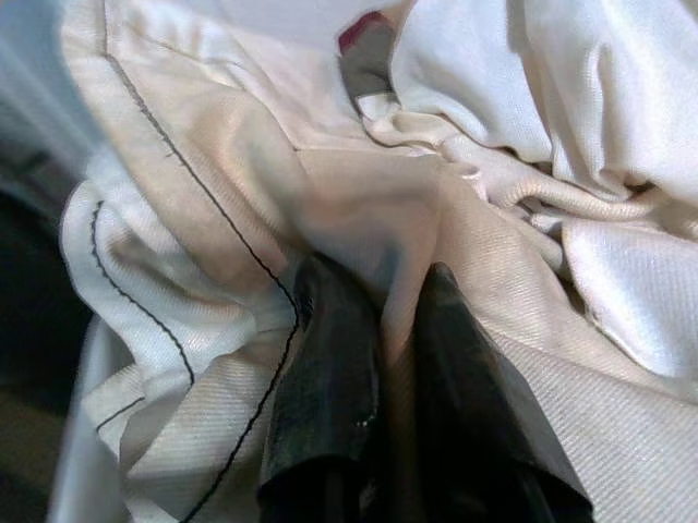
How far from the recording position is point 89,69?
0.378 ft

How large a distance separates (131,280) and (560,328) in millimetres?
100

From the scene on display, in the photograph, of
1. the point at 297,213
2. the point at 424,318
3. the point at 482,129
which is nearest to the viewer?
the point at 424,318

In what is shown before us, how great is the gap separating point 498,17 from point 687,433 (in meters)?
0.117

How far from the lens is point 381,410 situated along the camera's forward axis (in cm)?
6.0

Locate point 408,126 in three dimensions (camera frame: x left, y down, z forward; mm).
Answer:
(-21, -44, 152)

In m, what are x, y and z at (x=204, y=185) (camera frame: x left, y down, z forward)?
(0.033, -0.016, 0.103)

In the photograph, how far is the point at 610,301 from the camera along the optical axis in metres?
0.112

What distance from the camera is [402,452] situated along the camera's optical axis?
0.064m

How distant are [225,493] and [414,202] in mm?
67

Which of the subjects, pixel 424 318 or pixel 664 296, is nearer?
pixel 424 318

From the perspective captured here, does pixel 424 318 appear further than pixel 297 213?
No

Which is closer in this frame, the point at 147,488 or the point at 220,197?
the point at 147,488

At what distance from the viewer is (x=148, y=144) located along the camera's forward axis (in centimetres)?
10.4

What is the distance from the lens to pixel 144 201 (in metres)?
0.104

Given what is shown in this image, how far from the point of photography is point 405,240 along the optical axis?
0.267 ft

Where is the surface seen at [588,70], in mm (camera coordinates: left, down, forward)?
(-63, -49, 115)

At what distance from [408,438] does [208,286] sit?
0.060 meters

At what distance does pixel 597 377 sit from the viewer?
8.6 cm

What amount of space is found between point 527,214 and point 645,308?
4.2cm

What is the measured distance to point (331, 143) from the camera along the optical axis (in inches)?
5.73

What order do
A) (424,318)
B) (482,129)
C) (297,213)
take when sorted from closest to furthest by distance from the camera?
(424,318) → (297,213) → (482,129)
